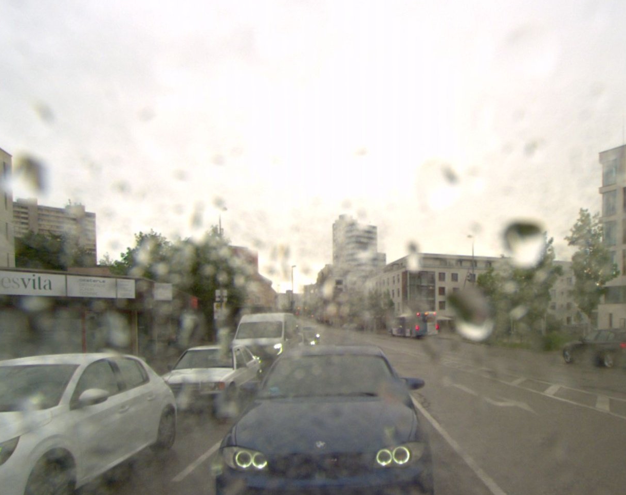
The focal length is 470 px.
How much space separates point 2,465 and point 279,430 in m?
2.09

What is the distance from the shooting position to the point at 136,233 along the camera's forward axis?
4788 cm

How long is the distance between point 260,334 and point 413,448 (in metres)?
16.1

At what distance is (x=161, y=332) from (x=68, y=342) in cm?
1595

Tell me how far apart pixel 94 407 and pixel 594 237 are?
24698 millimetres

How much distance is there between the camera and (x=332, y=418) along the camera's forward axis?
13.0 ft

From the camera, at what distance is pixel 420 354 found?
26894 millimetres

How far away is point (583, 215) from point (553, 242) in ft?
18.4

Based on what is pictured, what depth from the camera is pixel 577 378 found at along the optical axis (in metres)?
13.3

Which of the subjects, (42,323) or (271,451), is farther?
(42,323)

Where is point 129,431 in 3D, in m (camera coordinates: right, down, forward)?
(-2.11, 2.15, 5.34)

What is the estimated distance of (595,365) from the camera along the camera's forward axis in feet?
55.9

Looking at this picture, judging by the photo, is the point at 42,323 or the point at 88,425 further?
the point at 42,323

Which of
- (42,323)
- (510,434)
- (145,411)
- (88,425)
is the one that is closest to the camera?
(88,425)

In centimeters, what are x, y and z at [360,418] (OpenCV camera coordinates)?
(43, 151, 395)

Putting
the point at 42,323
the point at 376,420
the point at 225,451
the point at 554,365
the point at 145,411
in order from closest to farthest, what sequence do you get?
the point at 225,451 < the point at 376,420 < the point at 145,411 < the point at 554,365 < the point at 42,323

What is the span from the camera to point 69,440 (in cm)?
430

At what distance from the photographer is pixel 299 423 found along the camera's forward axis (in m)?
3.87

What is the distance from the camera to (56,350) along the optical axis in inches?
761

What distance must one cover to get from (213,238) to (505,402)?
133 ft

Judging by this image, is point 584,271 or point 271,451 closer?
point 271,451

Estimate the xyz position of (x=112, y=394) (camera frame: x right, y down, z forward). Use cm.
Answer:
(-228, 170, 538)

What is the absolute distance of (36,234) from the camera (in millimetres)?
63106
